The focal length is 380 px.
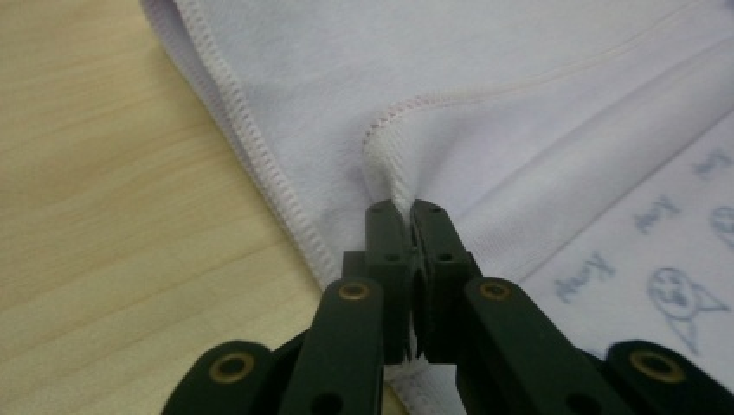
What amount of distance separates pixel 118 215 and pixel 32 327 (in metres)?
0.035

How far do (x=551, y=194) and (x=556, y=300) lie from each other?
43 mm

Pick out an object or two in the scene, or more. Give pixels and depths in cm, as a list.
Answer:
- towel hem [390, 163]: 12.2 cm

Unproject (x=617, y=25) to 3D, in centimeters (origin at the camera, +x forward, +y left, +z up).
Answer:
(22.5, -15.1, 11.1)

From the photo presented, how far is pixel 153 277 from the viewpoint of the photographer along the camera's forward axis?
0.349 feet

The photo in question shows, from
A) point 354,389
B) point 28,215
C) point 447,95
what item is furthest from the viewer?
point 447,95

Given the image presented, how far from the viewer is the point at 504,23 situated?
0.660ft

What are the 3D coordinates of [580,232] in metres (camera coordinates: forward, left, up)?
(0.152, -0.087, -0.010)

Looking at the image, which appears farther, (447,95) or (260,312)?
(447,95)

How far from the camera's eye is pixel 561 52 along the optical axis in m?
0.201

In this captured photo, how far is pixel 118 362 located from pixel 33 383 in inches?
0.70

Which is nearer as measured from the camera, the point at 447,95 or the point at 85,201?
the point at 85,201

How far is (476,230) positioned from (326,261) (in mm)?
59

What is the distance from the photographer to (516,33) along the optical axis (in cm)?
20.0

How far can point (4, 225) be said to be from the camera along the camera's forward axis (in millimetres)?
106

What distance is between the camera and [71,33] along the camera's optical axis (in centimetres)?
14.5

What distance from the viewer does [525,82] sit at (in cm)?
18.3

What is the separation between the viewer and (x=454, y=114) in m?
0.159
